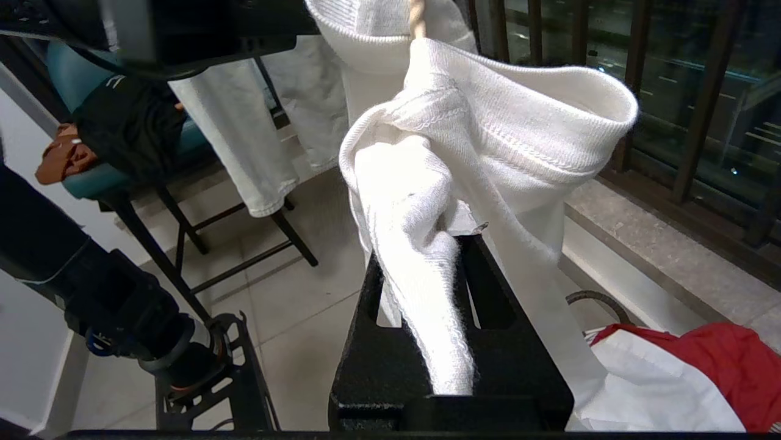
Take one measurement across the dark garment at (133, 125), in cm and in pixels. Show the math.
Physical size ≈ 19.3 cm
Edges: (75, 111), (179, 137)
Apparent size = sqrt((179 - 75)^2 + (137 - 111)^2) = 107 px
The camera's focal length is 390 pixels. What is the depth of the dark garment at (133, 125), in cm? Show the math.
Distance from the camera = focal length * physical size / apparent size = 390 * 19.3 / 107 = 70.3 cm
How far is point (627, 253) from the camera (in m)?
0.747
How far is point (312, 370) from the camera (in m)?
1.010
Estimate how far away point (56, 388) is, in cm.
87.9
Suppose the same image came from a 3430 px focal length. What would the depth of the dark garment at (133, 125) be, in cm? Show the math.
Distance from the camera = focal length * physical size / apparent size = 3430 * 19.3 / 107 = 618.7 cm
